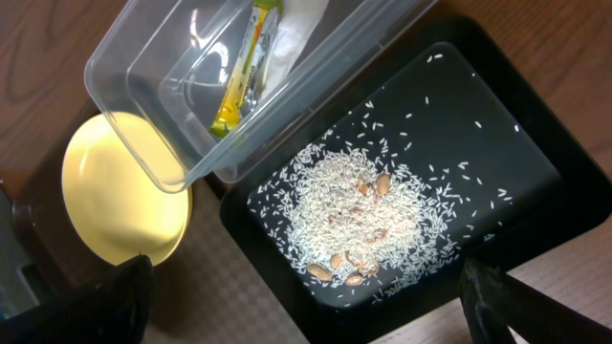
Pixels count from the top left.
Looking at the yellow plate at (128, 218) and the black tray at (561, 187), the one closer to the robot's fingers is the black tray.
